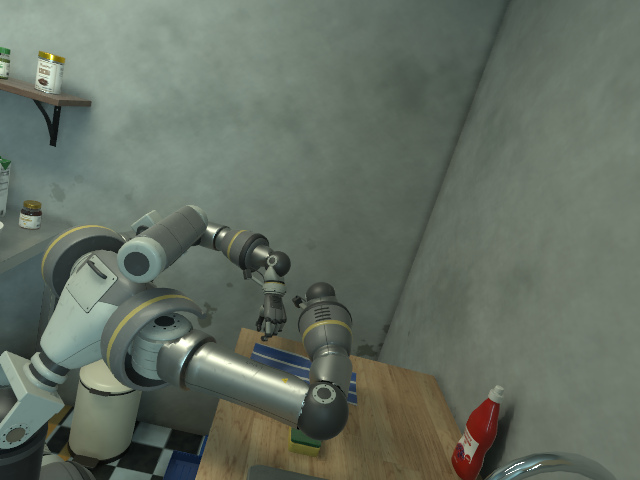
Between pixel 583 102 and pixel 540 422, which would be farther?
pixel 583 102

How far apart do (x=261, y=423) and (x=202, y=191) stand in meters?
1.087

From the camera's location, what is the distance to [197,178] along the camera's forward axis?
1.816m

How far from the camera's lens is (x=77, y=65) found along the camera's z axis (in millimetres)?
1690

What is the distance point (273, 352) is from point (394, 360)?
729mm

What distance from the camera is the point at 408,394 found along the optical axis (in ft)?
4.199

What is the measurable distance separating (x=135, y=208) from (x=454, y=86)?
4.435 feet

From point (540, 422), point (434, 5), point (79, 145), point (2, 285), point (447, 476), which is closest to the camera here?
point (540, 422)

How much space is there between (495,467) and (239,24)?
160.5cm

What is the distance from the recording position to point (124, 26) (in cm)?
165.7

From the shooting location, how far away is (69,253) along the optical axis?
40.16 inches

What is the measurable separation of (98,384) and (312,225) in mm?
1034

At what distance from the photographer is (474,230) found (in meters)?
1.430

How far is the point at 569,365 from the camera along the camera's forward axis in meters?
0.859

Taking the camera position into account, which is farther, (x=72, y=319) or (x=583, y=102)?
(x=583, y=102)

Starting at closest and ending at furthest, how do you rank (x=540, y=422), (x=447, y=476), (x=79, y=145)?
1. (x=540, y=422)
2. (x=447, y=476)
3. (x=79, y=145)

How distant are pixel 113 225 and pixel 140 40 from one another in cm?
72.6

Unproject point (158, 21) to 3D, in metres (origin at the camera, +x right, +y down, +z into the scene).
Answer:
(-0.589, -0.797, 1.655)

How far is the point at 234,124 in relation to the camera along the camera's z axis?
5.781 ft

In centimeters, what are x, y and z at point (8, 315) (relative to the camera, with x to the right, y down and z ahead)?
(-134.5, 32.6, 196.0)

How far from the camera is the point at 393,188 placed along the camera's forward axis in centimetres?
184.7

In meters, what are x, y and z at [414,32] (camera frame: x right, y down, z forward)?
(0.351, -0.771, 1.686)
